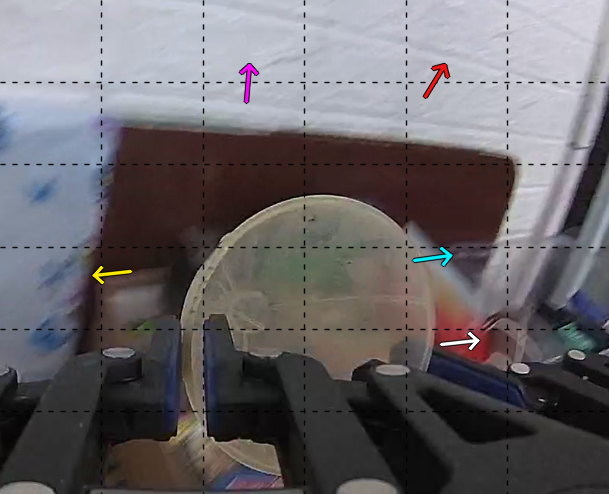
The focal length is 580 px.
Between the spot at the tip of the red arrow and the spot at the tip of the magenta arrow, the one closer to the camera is the spot at the tip of the magenta arrow.
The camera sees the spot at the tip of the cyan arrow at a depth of 628 mm.
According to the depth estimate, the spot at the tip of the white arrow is 419 mm from the camera.
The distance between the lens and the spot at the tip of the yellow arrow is 423 mm.
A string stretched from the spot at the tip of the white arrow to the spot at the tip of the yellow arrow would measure 294 mm.
